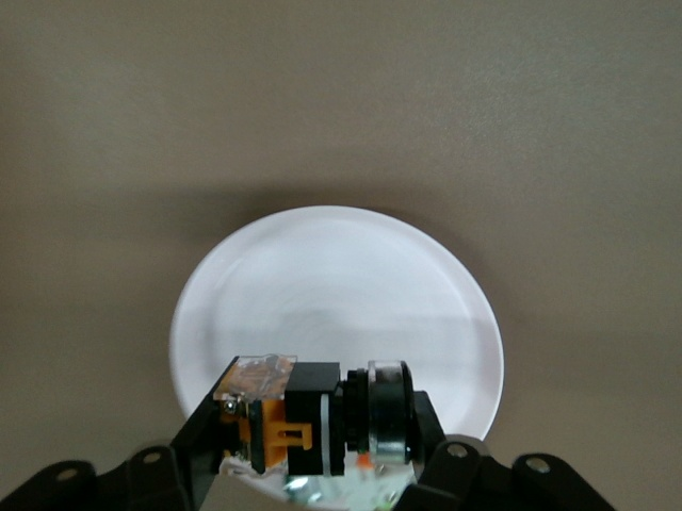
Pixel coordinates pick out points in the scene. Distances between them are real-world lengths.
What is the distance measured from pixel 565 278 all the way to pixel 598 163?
0.200 feet

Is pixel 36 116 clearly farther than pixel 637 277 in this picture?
Yes

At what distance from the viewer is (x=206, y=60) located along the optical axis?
0.217 metres

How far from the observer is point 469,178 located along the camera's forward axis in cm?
21.4

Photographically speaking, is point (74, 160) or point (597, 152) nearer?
point (597, 152)

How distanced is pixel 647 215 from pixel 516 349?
96 mm

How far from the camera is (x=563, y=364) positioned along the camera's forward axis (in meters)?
0.230

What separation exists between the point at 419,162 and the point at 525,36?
0.250ft

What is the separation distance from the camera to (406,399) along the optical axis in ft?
0.427

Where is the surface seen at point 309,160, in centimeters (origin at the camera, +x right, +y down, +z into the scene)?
(-1.8, -5.2, 22.2)

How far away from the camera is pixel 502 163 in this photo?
210mm

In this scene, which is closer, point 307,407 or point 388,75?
point 307,407

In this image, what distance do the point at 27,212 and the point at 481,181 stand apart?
0.879ft

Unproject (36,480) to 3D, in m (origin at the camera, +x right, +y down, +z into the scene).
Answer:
(-0.075, 0.055, 0.101)

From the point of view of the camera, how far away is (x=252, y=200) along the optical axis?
0.758ft

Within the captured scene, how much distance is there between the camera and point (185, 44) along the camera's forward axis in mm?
216

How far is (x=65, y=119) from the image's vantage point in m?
0.234

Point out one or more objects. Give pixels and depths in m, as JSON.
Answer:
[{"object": "orange switch", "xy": [288, 426], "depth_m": 0.125}]
